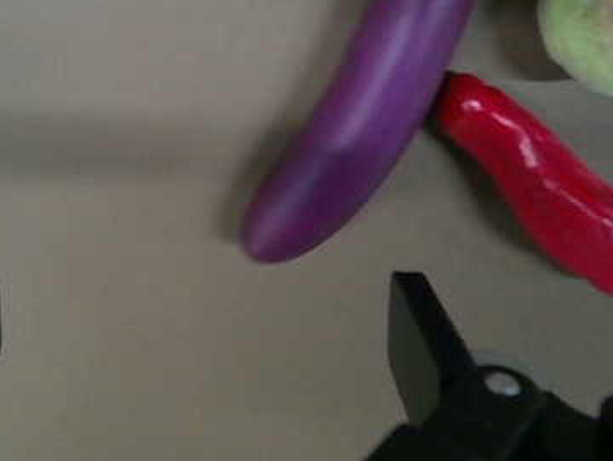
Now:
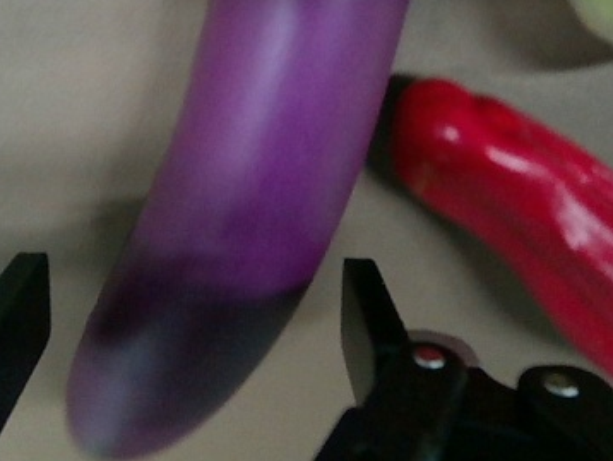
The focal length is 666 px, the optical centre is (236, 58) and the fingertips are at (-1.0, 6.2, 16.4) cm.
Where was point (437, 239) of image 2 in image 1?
[454, 168]
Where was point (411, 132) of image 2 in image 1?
[452, 102]
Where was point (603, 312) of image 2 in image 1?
[540, 205]
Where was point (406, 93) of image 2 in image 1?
[452, 81]
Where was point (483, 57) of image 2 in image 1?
[494, 67]
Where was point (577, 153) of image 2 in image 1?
[538, 124]
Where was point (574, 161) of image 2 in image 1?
[535, 127]
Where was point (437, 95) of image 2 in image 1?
[468, 82]
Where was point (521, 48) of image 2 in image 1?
[515, 66]
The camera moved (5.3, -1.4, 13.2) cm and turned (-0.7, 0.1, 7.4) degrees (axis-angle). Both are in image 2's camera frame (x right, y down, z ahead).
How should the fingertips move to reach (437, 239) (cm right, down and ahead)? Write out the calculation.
Same point in image 1: (454, 168)
Lens distortion: small
With the camera's turn undone = (454, 168) rotated by (0.7, -0.1, -7.4) degrees = (464, 131)
Parallax in y = 131 - 239 = -108 px
Pixels from centre = 131 - 58 = 73 px
Depth = (focal length * move down - pixels from centre * move ahead) / parallax = (666 * (-1.4) - 73 * 13.2) / (-108) = (-932.4 - 963.6) / (-108) = -1896 / (-108) = 17.6 cm
Right of the camera = (x - centre x) * depth / focal length = (437 - 236) * 17.6 / 666 = 5.3 cm
Down from the camera = (y - centre y) * depth / focal length = (239 - 58) * 17.6 / 666 = 4.8 cm
From the fingertips = (right, down, depth) - fingertips = (5.3, 4.8, 17.6) - (-1.0, 6.2, 16.4) = (6.3, -1.4, 1.2) cm
Between the fingers? no
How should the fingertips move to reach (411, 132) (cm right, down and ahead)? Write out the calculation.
Same point in image 1: (452, 102)
Lens distortion: small
With the camera's turn undone = (452, 102) rotated by (0.7, -0.1, -7.4) degrees = (454, 66)
Parallax in y = 66 - 132 = -66 px
Pixels from centre = 66 - 58 = 8 px
Depth = (focal length * move down - pixels from centre * move ahead) / parallax = (666 * (-1.4) - 8 * 13.2) / (-66) = (-932.4 - 105.6) / (-66) = -1038 / (-66) = 15.7 cm
Right of the camera = (x - centre x) * depth / focal length = (411 - 236) * 15.7 / 666 = 4.1 cm
Down from the camera = (y - centre y) * depth / focal length = (132 - 58) * 15.7 / 666 = 1.7 cm
From the fingertips = (right, down, depth) - fingertips = (4.1, 1.7, 15.7) - (-1.0, 6.2, 16.4) = (5.1, -4.5, -0.7) cm
Between the fingers? no
